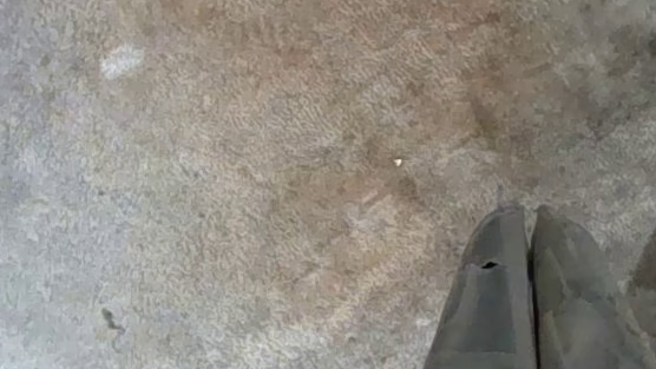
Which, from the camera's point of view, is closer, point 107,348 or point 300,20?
point 300,20

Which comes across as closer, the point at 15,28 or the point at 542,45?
the point at 542,45

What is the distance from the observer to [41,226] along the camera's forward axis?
523mm

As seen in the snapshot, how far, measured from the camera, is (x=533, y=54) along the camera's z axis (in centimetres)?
44.8

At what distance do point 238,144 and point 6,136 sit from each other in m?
0.144

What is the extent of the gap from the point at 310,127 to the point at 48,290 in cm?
20.7

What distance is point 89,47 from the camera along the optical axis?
49.6 cm

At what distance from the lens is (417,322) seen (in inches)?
19.33

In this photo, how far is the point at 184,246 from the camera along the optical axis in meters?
0.509

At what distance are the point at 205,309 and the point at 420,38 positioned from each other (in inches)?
8.72

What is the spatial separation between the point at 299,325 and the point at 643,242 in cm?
22.8

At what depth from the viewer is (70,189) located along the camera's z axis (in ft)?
1.689

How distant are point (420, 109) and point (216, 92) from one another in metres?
0.123

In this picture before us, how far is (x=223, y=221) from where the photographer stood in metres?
0.501

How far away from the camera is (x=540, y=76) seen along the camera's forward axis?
45.0cm

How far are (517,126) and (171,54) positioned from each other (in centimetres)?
21.0

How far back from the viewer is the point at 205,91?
48.8 centimetres

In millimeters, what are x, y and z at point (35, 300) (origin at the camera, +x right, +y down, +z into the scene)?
(-189, 78, 534)

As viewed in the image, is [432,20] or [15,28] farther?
[15,28]

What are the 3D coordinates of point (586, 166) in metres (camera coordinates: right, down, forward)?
(0.158, -0.011, 0.454)

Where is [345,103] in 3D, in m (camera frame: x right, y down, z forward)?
(0.012, -0.048, 0.474)
